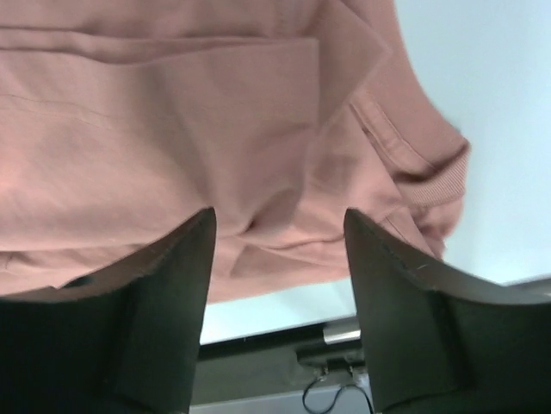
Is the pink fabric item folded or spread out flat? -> folded
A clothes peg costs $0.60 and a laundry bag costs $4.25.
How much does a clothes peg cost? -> $0.60
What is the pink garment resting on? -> The pink garment is resting on a white surface.
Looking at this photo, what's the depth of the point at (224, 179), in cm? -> 17.0 cm
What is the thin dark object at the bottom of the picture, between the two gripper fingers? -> a looped wire or cord
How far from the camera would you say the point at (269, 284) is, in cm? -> 22.8 cm
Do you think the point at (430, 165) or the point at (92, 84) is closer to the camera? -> the point at (92, 84)
